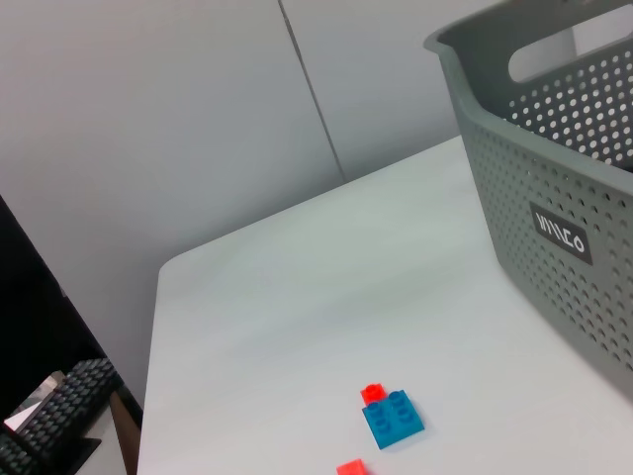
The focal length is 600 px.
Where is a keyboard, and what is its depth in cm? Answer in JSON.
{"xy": [50, 421], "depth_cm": 90.4}
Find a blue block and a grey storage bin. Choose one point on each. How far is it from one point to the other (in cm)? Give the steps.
Blue block: pixel (393, 419), depth ≈ 39.3 cm
Grey storage bin: pixel (515, 168), depth ≈ 35.9 cm
Offset across the image ≈ 17.4 cm
Depth offset = 39.3 - 35.9 = 3.4 cm
Total distance = √(offset across the image² + depth offset²) = √(17.4² + 3.4²) = 17.7 cm
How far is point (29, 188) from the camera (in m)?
0.740
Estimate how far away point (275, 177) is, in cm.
81.3
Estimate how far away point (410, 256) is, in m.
0.586
